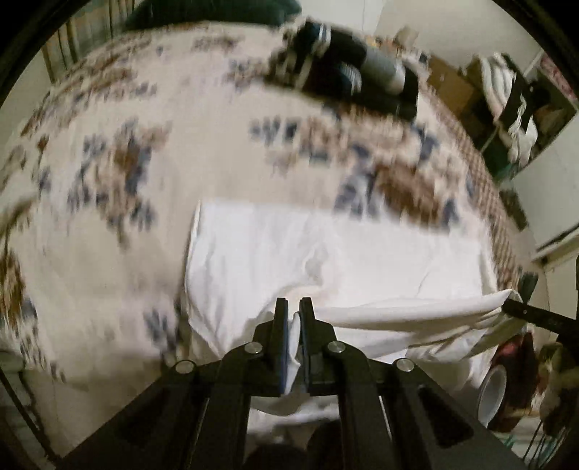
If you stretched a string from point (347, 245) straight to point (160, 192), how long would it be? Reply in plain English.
Taking depth into account, point (347, 245) and point (160, 192) are 23.4 centimeters apart.
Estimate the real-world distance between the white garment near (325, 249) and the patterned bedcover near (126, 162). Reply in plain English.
From the white garment near (325, 249) to the patterned bedcover near (126, 162) it is 30.1 centimeters.
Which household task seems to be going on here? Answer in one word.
Folding
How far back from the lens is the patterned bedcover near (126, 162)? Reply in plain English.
The camera sees the patterned bedcover near (126, 162) at a depth of 23.5 centimeters.
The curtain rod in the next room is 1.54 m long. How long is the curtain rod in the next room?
The curtain rod in the next room is 1.54 m long.
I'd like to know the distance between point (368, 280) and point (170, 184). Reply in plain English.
The direct distance between point (368, 280) and point (170, 184) works out to 26.8 centimeters.
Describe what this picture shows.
Your black gripper is at a white garment spread on a floral bedcover, while another gripper at the right holds part of the white fabric and more clothes lie around the edges.
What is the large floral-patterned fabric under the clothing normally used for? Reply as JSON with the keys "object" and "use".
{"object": "floral bedcover", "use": "covering a bed"}
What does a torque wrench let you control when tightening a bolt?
The tightening torque applied
